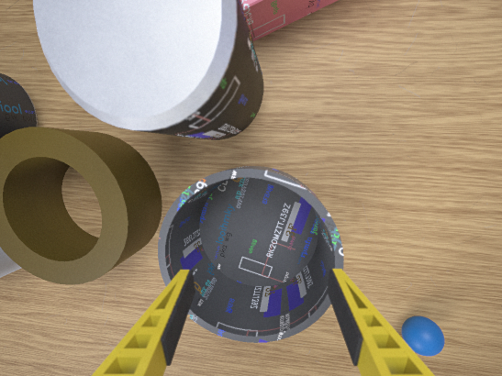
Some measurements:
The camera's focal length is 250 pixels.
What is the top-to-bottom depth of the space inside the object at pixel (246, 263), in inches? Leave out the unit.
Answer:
2.2
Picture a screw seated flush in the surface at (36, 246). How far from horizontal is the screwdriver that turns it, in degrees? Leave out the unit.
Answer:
1
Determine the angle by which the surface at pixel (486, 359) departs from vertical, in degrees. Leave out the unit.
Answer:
90
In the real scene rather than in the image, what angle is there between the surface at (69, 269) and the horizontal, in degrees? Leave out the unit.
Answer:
0
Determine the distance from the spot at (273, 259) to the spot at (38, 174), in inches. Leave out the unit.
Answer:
7.8
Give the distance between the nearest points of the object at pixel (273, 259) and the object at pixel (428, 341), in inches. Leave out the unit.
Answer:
3.3
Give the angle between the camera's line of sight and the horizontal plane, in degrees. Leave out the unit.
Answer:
78
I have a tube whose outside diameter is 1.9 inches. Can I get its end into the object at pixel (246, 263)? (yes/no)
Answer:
Yes.
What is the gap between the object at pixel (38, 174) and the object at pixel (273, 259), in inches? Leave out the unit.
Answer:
1.1
